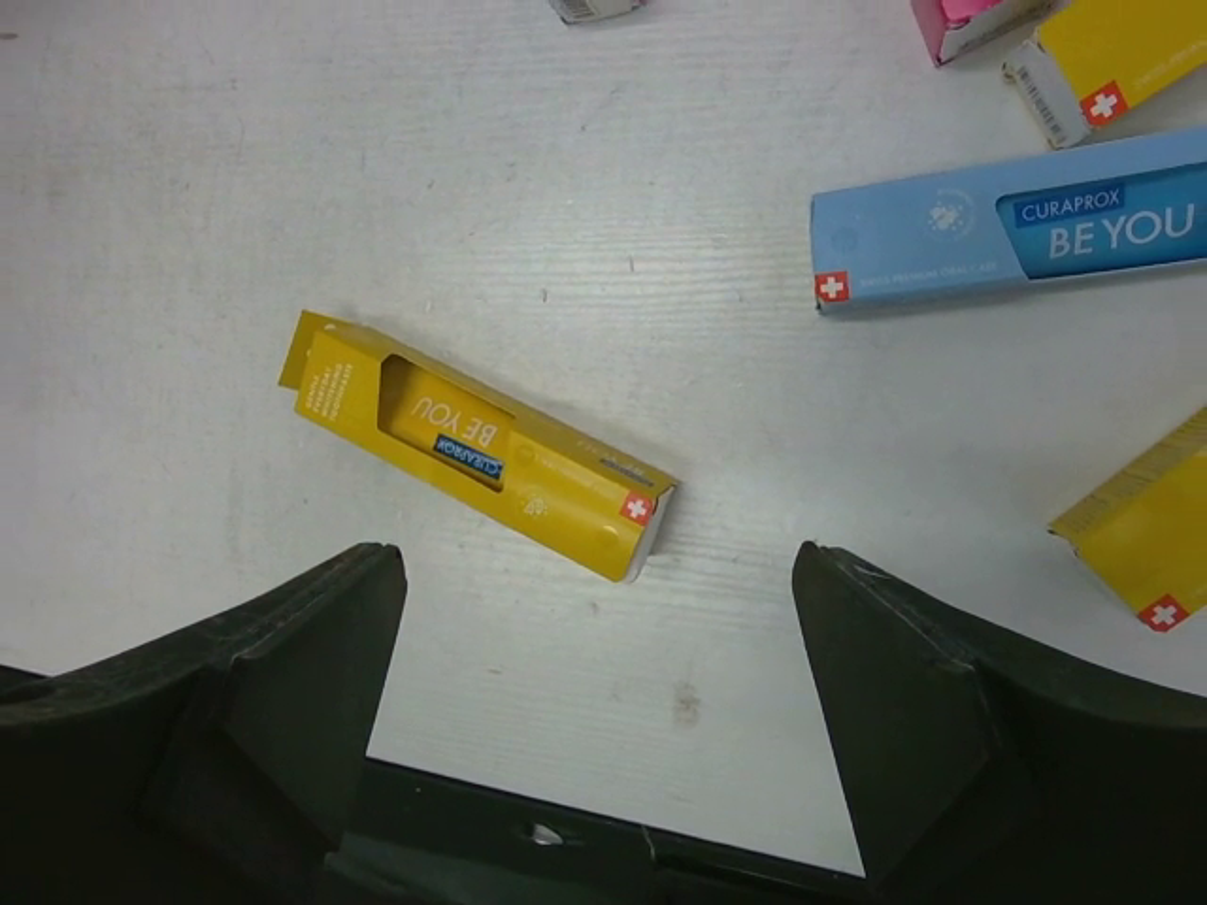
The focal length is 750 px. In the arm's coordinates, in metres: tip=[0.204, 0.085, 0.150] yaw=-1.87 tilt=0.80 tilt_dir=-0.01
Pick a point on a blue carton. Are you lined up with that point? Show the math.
Blue carton: pixel (1121, 206)
Going straight down, the gripper lands at: (701, 457)
Error right in the image: about 0.131 m
Error up in the image: about 0.084 m
Image right, in the arm's axes = (cos(yaw), sin(yaw)) = (cos(-1.87), sin(-1.87)) = (-0.295, -0.956)
Image up, in the arm's axes = (-sin(yaw), cos(yaw)) = (0.956, -0.295)
Move = error right * image right + error up * image up = 0.131 * (-0.295, -0.956) + 0.084 * (0.956, -0.295) = (0.042, -0.150) m
New position = tip + move = (0.204, 0.085) + (0.042, -0.150) = (0.246, -0.065) m
Length of the move = sqrt(0.042^2 + (-0.150)^2) = 0.156 m
Lined up (within 0.02 m)? 0.156 >= 0.02, so no
